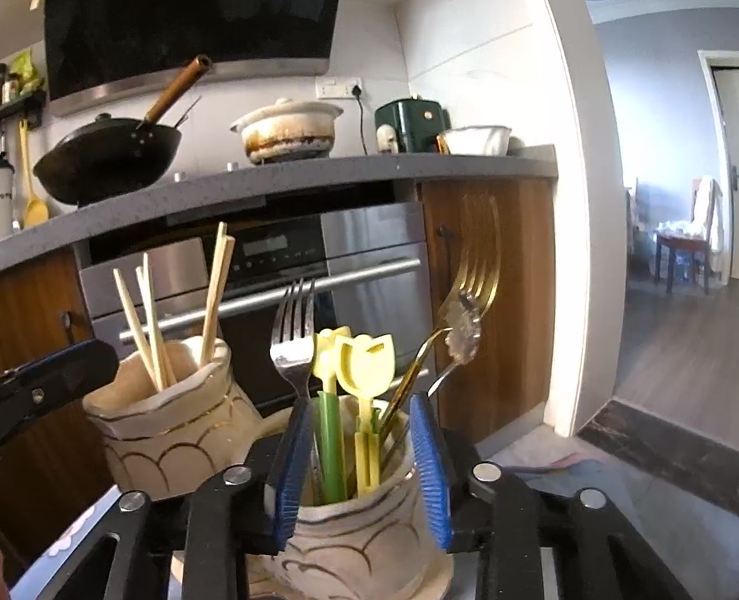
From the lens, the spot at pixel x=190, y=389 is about 5.1 in away.
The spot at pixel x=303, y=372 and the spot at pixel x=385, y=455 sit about 2.2 in from each other.
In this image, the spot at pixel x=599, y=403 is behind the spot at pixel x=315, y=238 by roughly 16.9 in.
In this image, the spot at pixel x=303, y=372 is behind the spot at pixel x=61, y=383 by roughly 3.0 in.
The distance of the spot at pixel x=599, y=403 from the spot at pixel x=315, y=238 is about 41.9 in.
